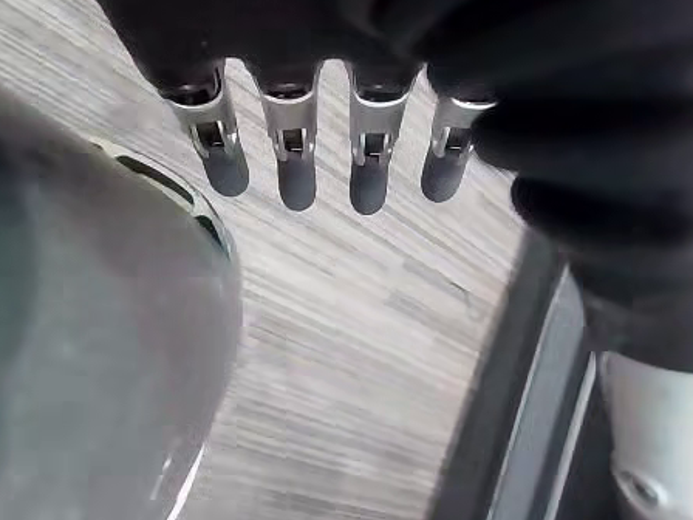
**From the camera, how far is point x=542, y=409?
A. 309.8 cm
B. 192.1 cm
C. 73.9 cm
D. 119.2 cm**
C

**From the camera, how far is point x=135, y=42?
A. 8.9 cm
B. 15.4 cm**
A

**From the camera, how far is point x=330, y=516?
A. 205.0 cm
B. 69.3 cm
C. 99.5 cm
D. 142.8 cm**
B

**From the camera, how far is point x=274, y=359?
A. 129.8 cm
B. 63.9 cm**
B

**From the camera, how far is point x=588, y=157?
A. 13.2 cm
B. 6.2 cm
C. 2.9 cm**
B

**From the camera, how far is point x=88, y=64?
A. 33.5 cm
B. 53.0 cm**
B

